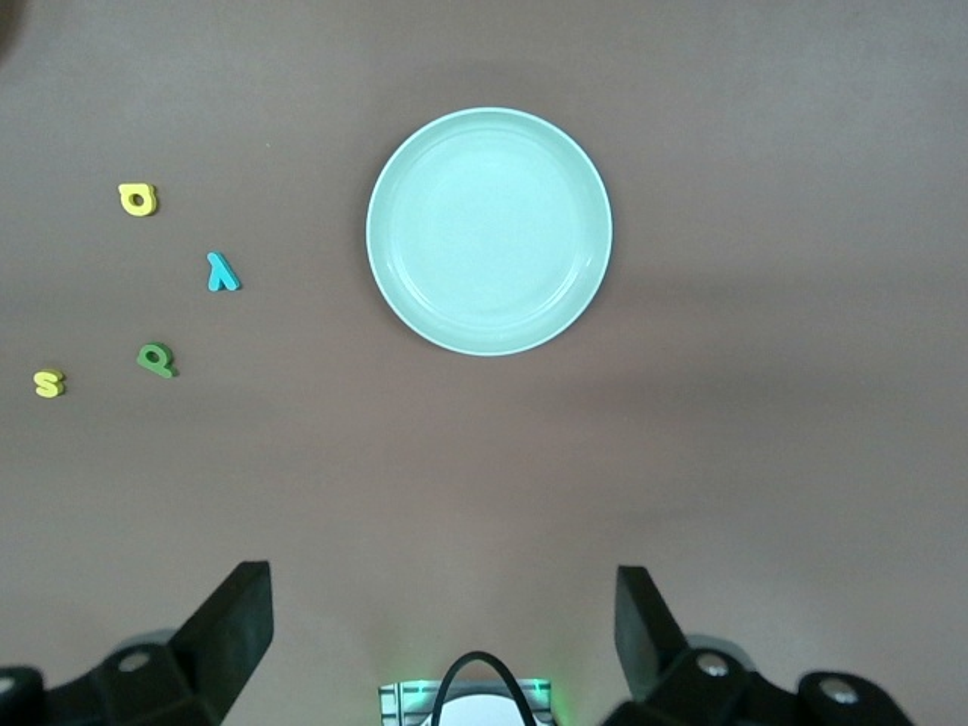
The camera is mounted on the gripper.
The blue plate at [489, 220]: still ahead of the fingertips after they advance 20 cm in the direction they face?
Yes.
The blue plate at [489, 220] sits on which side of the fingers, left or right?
right
